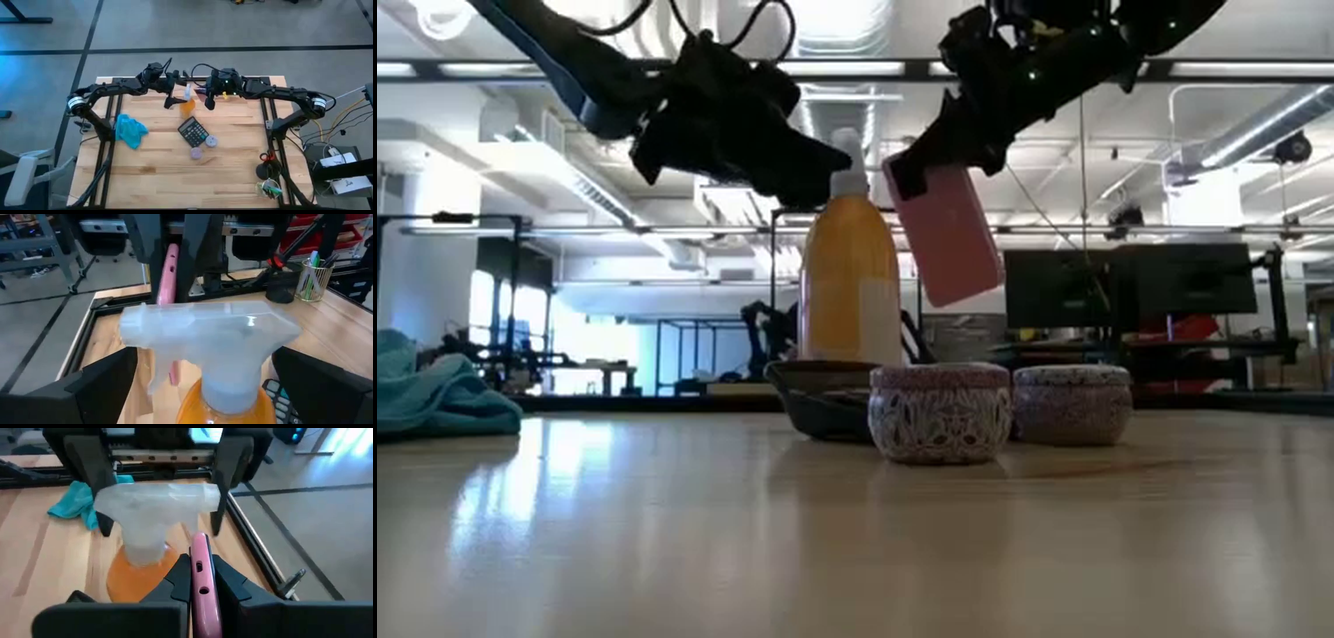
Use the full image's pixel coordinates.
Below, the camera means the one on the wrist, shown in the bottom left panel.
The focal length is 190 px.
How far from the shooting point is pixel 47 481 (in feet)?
1.622

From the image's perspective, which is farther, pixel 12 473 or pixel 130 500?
pixel 12 473

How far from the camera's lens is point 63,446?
0.508 ft

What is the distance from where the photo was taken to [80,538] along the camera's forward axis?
40.0cm

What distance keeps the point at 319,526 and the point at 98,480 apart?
2001 mm

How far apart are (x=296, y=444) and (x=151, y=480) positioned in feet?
10.641

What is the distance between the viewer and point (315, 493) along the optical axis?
2.044 m

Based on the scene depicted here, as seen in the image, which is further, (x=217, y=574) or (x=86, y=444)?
(x=86, y=444)

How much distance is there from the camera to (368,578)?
1.356 metres

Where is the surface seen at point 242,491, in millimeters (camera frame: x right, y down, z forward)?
(589, -417, 1937)

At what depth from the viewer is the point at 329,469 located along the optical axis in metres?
2.455

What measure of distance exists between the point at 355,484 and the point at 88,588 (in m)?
3.021

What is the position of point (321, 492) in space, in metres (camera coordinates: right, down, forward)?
(1.509, -0.435, 2.065)

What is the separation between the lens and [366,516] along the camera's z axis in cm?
184.7

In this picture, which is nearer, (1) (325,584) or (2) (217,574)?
(2) (217,574)

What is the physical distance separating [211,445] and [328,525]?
6.578 feet

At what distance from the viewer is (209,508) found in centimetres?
12.6

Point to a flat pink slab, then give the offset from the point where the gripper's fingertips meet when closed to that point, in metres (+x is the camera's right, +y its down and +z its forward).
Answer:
(200, 582), offset (-0.005, 0.002, -0.033)
